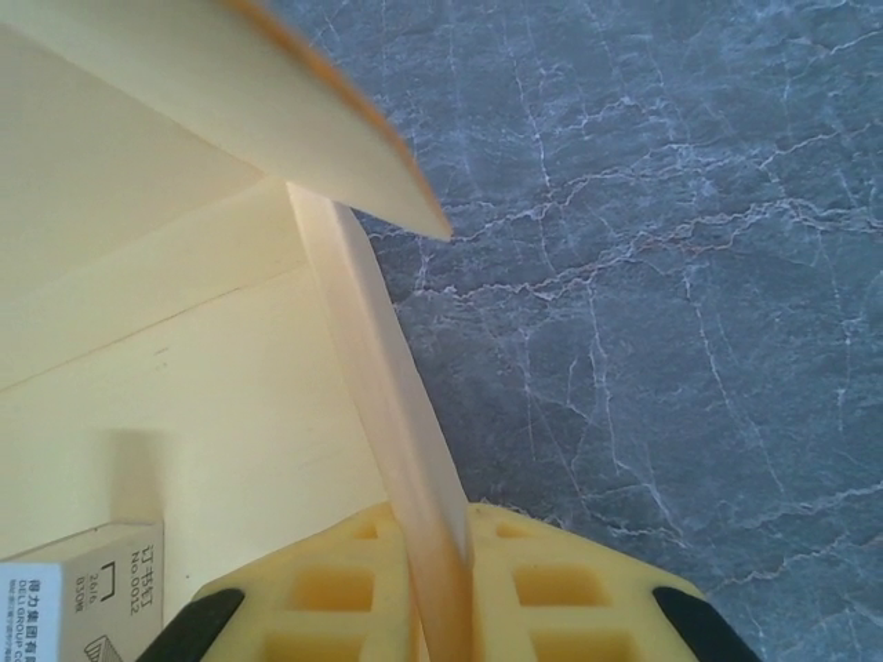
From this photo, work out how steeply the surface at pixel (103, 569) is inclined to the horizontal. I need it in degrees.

87

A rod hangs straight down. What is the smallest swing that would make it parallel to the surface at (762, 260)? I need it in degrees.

90

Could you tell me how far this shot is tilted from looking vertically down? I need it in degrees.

12

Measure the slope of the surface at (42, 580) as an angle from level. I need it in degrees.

6

